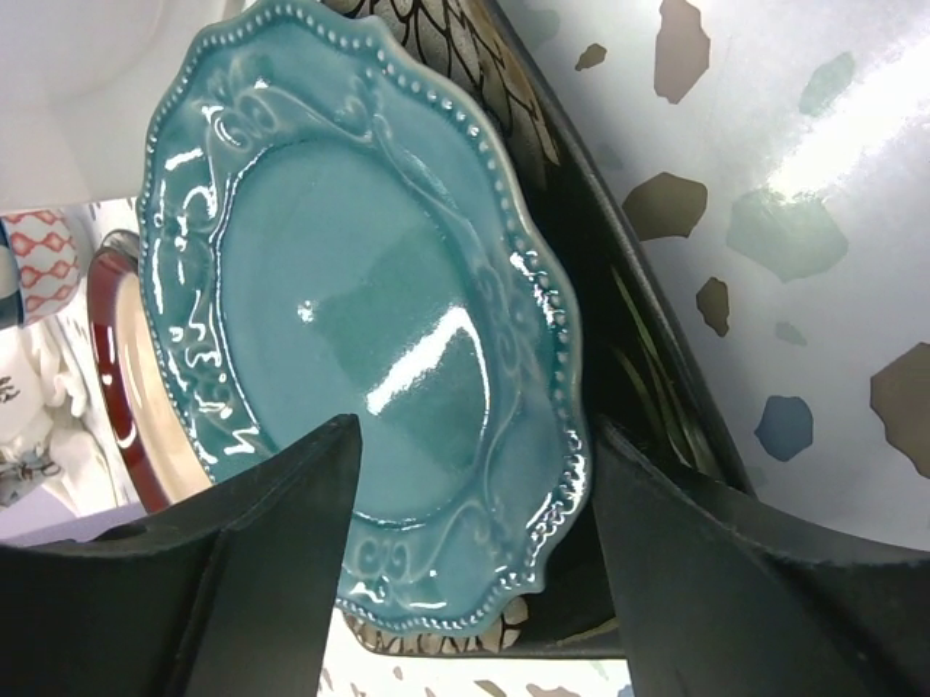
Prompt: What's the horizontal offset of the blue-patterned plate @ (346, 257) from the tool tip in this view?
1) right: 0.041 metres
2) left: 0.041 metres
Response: 2

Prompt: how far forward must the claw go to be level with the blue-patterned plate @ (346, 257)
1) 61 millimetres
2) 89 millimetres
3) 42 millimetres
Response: 1

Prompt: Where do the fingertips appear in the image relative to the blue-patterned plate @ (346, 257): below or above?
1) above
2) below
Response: 2

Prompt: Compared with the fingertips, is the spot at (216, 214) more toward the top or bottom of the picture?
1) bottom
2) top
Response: 2

